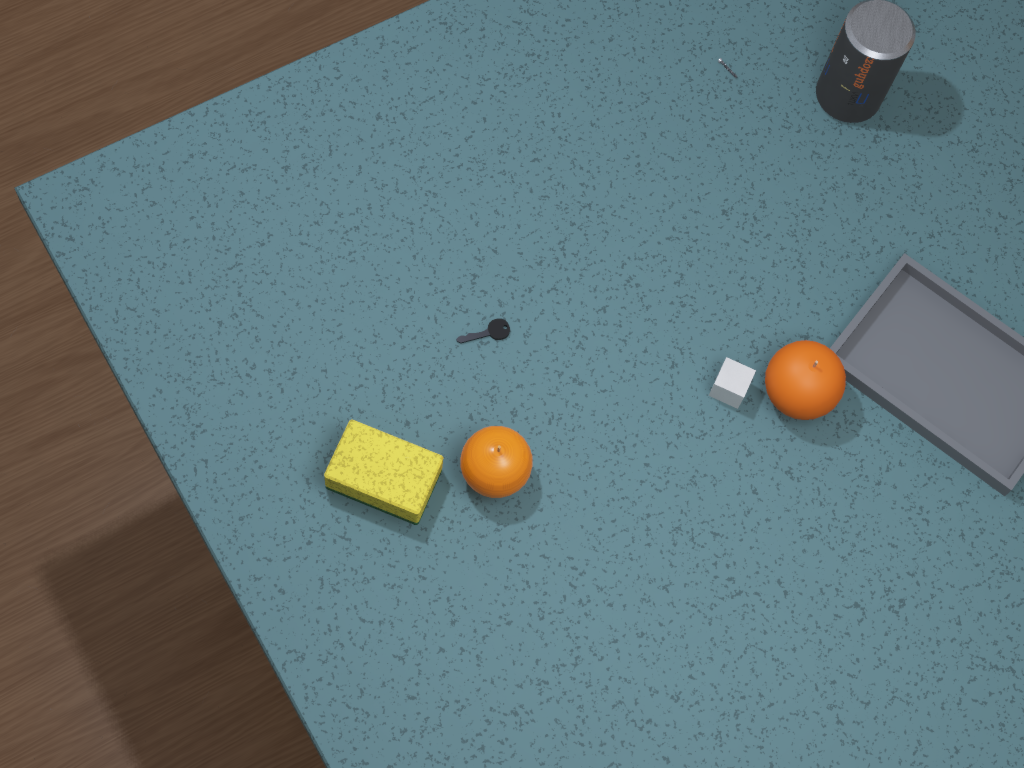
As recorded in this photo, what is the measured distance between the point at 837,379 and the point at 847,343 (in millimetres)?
86

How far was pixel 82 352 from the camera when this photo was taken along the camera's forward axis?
2.398 metres

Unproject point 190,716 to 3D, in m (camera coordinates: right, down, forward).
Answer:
(-0.425, 0.439, 2.221)

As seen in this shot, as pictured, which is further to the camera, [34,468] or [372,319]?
[34,468]

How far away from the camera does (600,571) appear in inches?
57.73

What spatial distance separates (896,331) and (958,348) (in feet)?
0.195

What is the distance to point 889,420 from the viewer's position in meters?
1.539

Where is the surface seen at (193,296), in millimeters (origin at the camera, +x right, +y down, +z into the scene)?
(-291, -80, 1534)

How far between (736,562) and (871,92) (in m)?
0.471

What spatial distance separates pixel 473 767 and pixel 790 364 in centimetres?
44.5

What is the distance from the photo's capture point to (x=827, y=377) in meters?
1.480

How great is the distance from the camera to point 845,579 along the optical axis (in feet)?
4.855

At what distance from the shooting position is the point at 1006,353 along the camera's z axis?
1.569m

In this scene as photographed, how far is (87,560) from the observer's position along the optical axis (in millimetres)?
2288

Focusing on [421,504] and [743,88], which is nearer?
[421,504]

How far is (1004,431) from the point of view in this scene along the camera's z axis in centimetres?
154.0

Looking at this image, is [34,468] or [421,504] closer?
[421,504]
